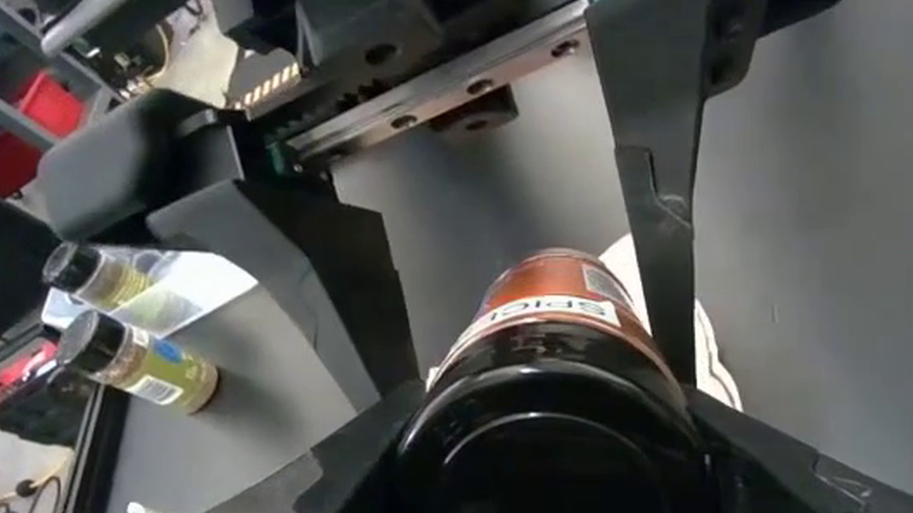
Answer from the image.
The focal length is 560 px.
**Question:** If the photo is trimmed a little at a time from the bottom, which of the black lid at (71,265) or the small spice jar at (111,351) gets cut off first?
**Answer:** the small spice jar

**Question:** Sweeping a ruler's edge top-to-bottom across the picture, which object does it meet first, the small spice jar at (111,351) or the black lid at (71,265)?
**Answer:** the black lid

